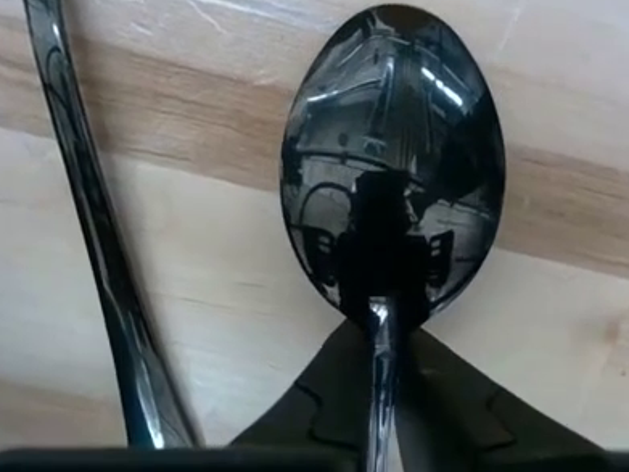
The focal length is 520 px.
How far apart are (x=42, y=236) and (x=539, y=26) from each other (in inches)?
3.99

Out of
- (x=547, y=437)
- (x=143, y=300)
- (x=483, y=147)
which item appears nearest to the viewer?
(x=547, y=437)

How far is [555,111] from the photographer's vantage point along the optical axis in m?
0.095

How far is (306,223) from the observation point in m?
0.092

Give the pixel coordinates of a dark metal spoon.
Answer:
(393, 153)

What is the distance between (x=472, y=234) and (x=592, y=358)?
1.81 inches

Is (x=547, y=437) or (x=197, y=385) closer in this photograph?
(x=547, y=437)

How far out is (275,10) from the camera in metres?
0.092

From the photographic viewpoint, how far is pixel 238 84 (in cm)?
9.6

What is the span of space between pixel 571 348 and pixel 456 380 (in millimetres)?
49

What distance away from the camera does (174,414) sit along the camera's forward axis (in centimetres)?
11.5

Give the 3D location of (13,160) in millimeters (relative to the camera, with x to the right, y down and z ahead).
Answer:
(-57, -14, 101)

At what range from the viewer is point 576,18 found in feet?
0.298

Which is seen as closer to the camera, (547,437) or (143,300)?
(547,437)

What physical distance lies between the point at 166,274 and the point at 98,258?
13 millimetres

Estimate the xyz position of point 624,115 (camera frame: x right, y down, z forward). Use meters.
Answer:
(0.058, -0.022, 0.095)

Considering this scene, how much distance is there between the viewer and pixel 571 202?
0.100 metres

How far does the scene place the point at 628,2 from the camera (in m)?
0.090
